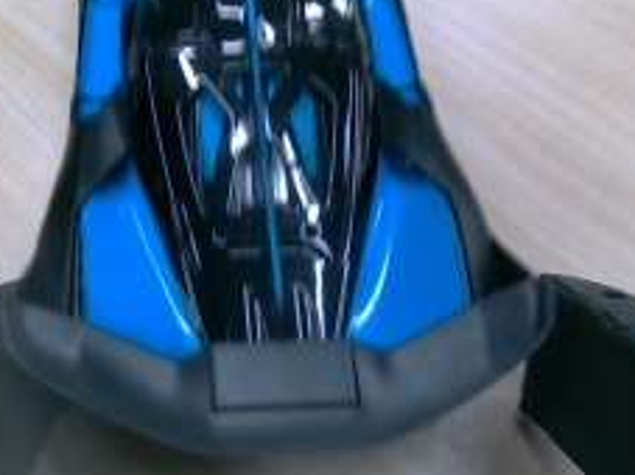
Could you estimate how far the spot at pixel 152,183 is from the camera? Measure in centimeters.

7.8cm.

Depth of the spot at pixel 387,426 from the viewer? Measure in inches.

2.7in.

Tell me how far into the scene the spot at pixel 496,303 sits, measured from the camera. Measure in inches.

2.7in.

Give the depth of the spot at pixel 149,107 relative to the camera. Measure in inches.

3.3in.

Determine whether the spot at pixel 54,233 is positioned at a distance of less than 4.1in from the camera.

Yes.

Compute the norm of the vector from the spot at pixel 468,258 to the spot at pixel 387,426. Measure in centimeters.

2.4cm.

